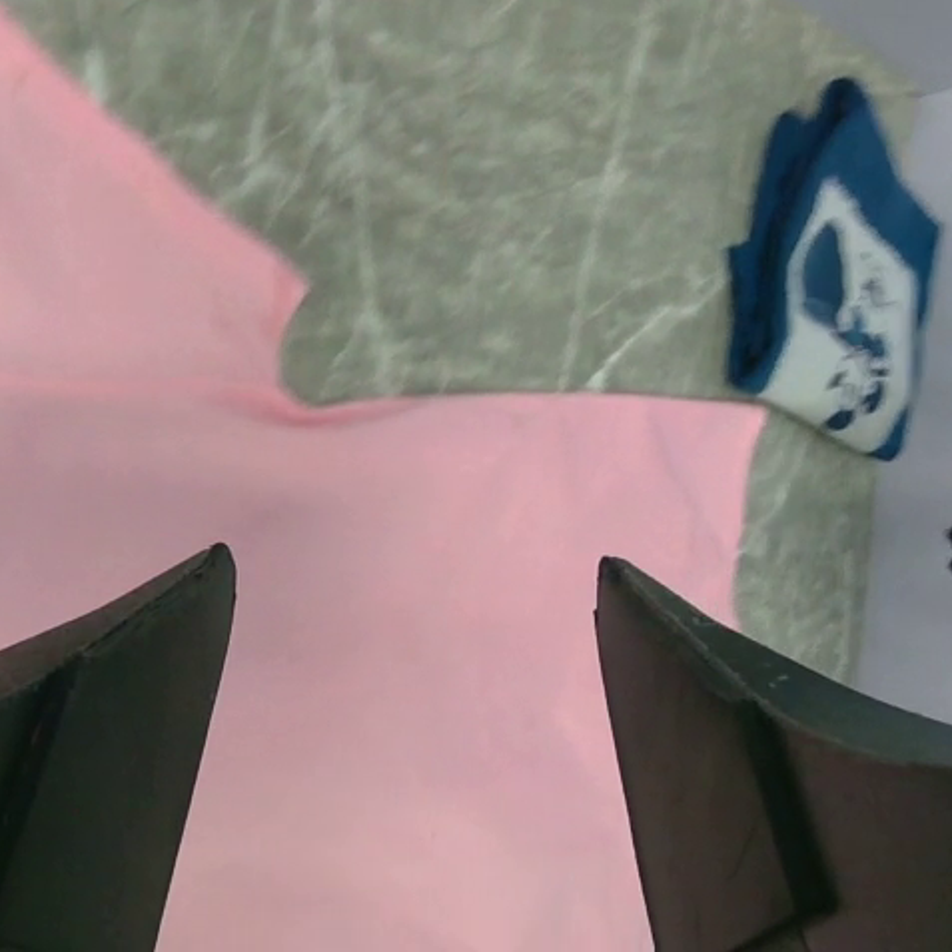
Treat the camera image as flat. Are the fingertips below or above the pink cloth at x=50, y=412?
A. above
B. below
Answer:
B. below
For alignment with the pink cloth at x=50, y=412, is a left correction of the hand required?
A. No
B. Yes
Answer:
B. Yes
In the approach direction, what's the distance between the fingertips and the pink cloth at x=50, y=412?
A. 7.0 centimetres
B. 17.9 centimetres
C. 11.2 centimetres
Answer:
C. 11.2 centimetres
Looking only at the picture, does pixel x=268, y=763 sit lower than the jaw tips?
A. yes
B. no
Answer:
A. yes
